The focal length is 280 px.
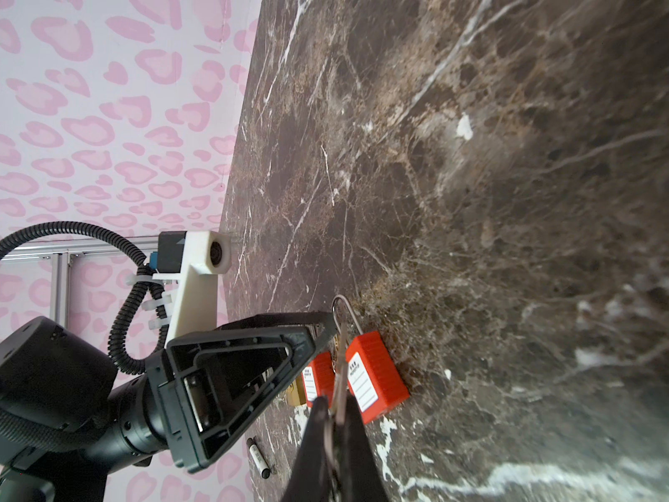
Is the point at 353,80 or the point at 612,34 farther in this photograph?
the point at 353,80

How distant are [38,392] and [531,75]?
0.296 m

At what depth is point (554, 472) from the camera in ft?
0.371

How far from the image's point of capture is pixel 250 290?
54.4cm

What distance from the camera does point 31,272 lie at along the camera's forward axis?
0.720 meters

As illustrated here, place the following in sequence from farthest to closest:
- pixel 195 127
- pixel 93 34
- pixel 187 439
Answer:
pixel 195 127
pixel 93 34
pixel 187 439

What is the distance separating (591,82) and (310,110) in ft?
0.728

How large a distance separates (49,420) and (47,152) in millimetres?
571

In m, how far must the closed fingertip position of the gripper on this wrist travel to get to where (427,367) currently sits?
0.094

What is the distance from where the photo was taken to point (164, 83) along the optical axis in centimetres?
46.8

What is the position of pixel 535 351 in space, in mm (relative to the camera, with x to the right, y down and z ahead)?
(83, 39, 116)

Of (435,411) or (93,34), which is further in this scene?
(93,34)

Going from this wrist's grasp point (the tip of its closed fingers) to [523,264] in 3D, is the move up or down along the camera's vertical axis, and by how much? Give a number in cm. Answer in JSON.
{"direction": "up", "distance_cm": 4.6}

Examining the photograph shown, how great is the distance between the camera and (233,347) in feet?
0.529

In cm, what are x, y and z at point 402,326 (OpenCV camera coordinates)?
(4.4, 4.6, 18.4)

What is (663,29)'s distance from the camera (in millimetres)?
81

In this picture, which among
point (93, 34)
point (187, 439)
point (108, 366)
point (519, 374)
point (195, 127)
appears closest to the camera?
point (519, 374)

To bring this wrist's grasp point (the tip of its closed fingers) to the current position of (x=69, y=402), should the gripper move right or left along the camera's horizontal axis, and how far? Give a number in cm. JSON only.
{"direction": "left", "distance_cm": 16.6}

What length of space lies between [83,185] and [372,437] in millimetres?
750

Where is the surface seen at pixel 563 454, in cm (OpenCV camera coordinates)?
(8.9, 7.4, 11.0)

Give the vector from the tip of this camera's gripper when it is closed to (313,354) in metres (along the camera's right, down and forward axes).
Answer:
(-0.010, 0.004, 0.066)

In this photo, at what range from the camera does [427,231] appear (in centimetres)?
16.0

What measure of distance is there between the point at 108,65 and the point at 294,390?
1.703ft

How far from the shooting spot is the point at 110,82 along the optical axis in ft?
1.453

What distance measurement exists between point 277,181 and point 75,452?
0.299 meters

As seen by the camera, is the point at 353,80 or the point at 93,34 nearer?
the point at 353,80

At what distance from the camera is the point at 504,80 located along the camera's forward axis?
119mm
